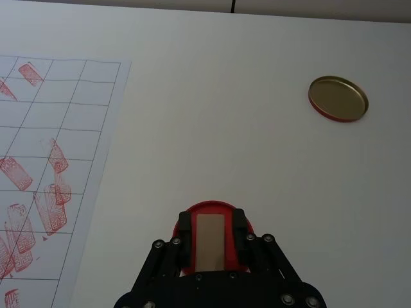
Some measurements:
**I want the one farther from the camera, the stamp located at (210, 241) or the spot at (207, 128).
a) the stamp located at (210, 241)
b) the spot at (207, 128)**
b) the spot at (207, 128)

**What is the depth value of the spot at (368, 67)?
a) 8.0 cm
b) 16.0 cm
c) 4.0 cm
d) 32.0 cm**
d) 32.0 cm

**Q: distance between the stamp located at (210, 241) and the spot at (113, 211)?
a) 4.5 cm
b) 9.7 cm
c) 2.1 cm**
b) 9.7 cm

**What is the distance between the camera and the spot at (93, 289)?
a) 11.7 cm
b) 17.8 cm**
b) 17.8 cm

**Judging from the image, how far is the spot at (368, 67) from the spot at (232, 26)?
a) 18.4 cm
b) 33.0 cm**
a) 18.4 cm

